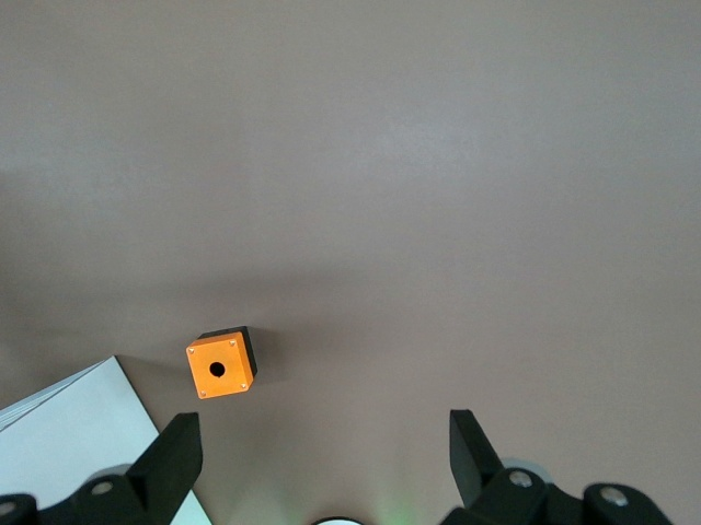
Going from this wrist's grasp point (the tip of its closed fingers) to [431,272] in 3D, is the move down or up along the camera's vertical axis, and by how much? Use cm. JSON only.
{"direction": "up", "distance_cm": 4.7}

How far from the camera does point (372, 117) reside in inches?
23.31

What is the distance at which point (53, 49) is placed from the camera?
58.0 cm

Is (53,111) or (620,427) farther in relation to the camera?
(620,427)

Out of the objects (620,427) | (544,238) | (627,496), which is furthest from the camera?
(620,427)

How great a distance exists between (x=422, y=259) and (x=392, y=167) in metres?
0.140

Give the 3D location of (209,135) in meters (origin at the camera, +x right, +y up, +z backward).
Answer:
(-0.203, 0.183, -0.597)

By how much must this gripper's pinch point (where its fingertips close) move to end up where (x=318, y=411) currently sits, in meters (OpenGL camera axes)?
(-0.044, -0.172, -0.499)

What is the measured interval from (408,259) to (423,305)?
0.074 metres

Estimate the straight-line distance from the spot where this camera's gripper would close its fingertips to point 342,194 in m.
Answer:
0.473

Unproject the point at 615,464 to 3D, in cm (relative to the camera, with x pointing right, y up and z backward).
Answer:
(42.1, -32.3, -67.5)

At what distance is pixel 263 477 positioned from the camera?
0.681 meters

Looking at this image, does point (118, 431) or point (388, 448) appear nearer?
point (118, 431)

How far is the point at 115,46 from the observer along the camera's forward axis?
0.579 metres

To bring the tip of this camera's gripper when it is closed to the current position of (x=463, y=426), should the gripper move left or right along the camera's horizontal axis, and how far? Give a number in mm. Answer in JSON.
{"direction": "right", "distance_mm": 46}

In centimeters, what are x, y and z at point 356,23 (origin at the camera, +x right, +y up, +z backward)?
(0.5, 32.8, -57.2)

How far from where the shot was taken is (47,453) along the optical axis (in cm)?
45.9

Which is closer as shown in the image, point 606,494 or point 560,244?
point 606,494

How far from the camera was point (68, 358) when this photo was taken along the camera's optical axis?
0.648 m

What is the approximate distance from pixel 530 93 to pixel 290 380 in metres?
0.545

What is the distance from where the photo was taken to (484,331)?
64.1 centimetres

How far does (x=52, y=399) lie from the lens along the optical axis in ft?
1.622

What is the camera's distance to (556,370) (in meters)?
0.650

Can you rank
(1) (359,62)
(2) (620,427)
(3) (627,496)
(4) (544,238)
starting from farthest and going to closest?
1. (2) (620,427)
2. (4) (544,238)
3. (1) (359,62)
4. (3) (627,496)

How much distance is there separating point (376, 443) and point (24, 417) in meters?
0.463

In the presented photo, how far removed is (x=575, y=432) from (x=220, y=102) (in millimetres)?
735

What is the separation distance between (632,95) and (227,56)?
0.565 m
